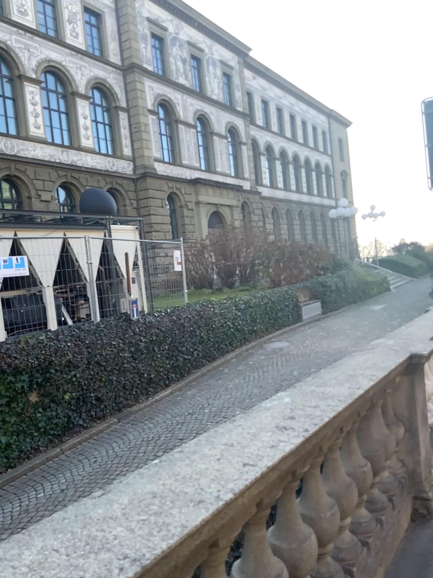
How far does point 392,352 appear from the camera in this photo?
2.79 metres

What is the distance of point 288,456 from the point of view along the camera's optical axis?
138 centimetres

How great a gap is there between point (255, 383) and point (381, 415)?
94cm

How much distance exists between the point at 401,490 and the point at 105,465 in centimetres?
237

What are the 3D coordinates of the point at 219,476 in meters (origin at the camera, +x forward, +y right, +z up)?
(1.20, 0.01, -0.49)

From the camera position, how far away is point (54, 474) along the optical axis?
1.28m

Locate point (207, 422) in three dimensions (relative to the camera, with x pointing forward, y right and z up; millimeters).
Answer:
(1657, -28, -488)

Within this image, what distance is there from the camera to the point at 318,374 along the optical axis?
2.33 metres

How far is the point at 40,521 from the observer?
1.00 m

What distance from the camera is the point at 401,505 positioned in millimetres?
2762

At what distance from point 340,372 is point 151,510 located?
1.52 m

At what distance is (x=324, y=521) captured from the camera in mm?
1919

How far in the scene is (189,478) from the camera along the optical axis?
1.18 m

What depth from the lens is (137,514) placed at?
1.01m

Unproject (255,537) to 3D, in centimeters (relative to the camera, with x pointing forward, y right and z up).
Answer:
(155, 13, -83)
